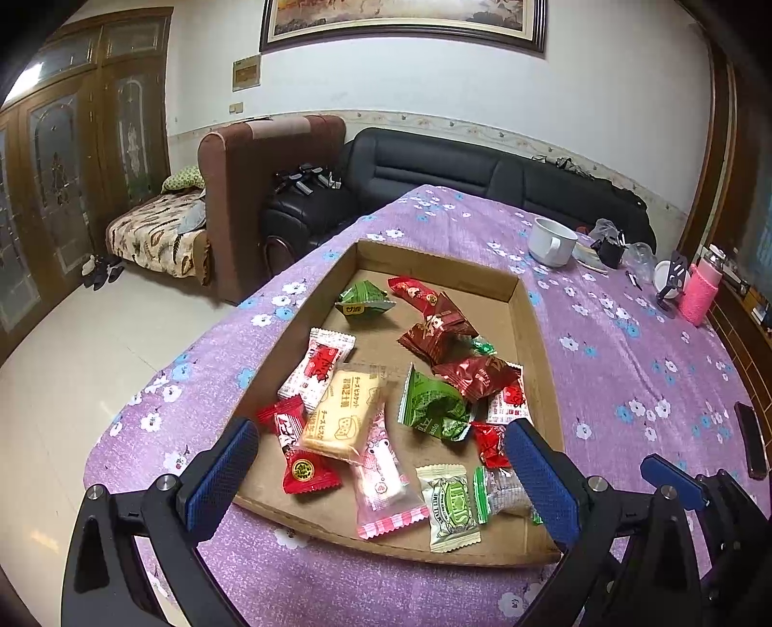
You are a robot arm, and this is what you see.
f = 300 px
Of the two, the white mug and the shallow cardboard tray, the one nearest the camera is the shallow cardboard tray.
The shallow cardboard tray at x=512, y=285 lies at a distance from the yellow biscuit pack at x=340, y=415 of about 25.8 centimetres.
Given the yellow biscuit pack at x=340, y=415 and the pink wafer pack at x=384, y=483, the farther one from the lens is the yellow biscuit pack.
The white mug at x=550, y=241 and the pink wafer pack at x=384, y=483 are 43.9 centimetres apart.
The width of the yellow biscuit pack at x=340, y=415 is 3.8 centimetres.
